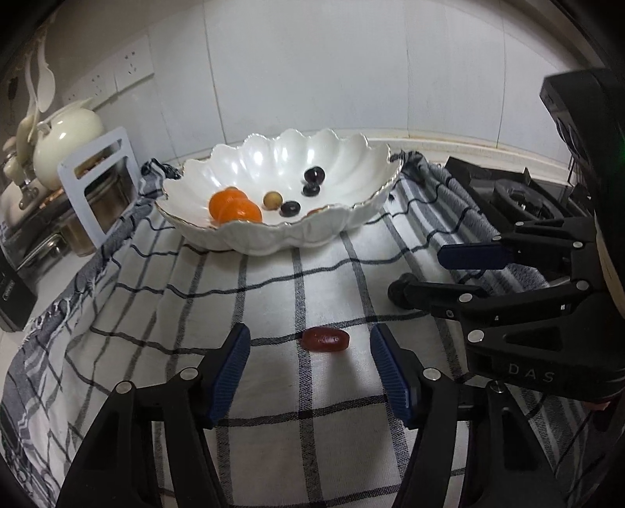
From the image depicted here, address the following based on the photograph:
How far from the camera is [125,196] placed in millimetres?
332

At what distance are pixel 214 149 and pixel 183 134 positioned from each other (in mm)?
103

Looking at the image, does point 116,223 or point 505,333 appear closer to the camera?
point 505,333

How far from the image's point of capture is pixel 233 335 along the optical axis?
0.10 m

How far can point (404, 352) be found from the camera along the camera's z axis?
89 mm

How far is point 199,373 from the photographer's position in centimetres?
7.4

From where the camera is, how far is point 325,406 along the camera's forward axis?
0.13 meters

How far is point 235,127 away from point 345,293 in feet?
1.14

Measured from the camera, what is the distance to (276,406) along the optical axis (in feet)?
0.43

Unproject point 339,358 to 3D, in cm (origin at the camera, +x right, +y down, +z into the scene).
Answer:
(2.0, 6.3, 15.3)

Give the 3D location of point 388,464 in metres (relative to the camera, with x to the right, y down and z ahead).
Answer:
(0.045, 0.115, 0.097)

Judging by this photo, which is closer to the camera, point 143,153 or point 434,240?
point 434,240

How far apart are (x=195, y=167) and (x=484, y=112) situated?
565 millimetres

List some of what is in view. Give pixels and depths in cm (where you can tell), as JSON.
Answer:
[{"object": "red oblong grape", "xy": [324, 339], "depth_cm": 15.3}, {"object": "white scalloped bowl", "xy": [351, 219]}]

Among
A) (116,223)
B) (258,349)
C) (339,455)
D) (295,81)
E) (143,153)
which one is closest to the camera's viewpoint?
(339,455)

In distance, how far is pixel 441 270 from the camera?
198 mm

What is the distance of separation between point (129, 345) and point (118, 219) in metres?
0.26

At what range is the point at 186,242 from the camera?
25.4cm
